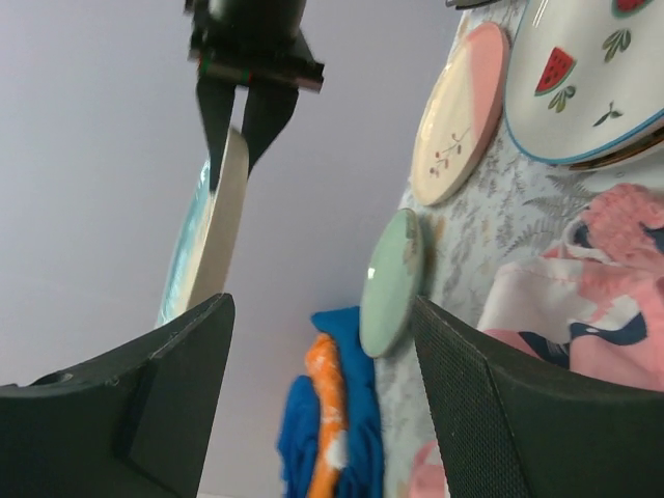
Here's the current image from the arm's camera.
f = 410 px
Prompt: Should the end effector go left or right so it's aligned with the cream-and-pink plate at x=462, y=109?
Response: right

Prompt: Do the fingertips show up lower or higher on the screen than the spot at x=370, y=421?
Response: higher

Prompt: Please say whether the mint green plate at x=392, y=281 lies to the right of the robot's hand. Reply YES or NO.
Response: YES

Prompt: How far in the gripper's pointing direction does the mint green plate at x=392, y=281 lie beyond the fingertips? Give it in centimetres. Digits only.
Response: 23.7

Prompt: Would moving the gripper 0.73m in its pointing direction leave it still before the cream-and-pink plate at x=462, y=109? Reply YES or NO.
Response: NO

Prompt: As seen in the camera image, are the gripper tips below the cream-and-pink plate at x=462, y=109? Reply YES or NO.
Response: YES

